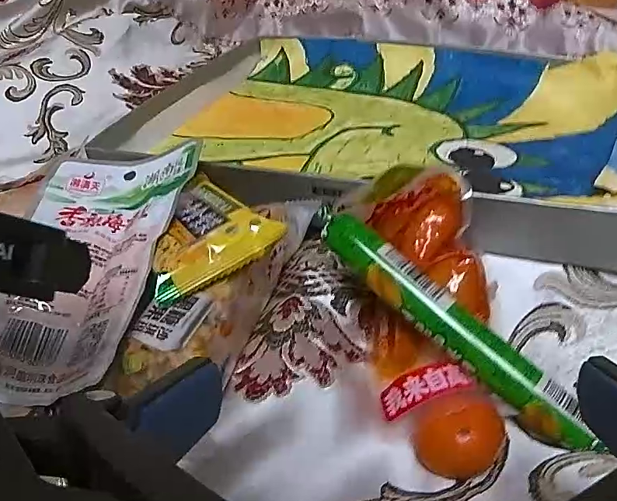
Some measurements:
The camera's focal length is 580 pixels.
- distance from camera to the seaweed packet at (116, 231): 27.3 cm
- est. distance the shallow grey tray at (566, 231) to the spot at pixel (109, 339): 20.4 cm
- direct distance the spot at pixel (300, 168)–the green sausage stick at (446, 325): 18.8 cm
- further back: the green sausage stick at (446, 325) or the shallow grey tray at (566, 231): the shallow grey tray
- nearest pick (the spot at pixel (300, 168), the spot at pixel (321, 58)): the spot at pixel (300, 168)
